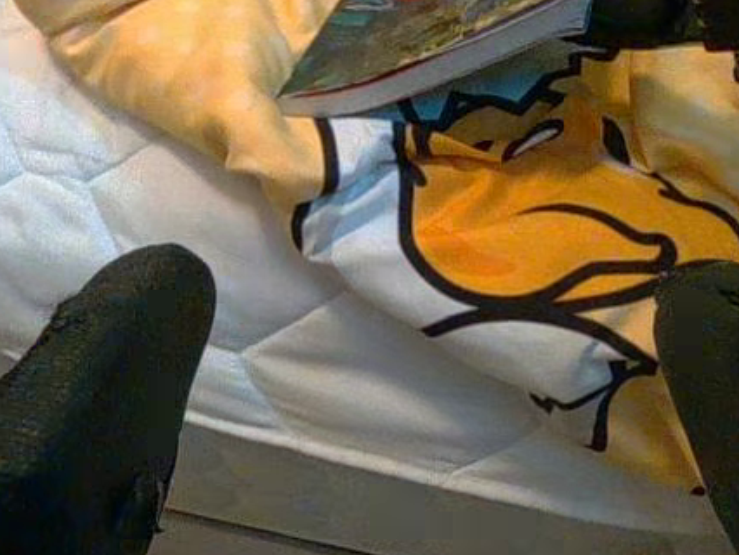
point (221, 453) distance from viewpoint = 41.4 cm.
point (384, 217) z distance from camera = 28.7 cm.
point (235, 398) camera depth = 36.9 cm.
point (25, 219) z distance from camera = 35.6 cm.
front-most of point (368, 170), point (241, 328) = Point (368, 170).
Distance (point (25, 219), point (241, 328)) = 12.5 cm.
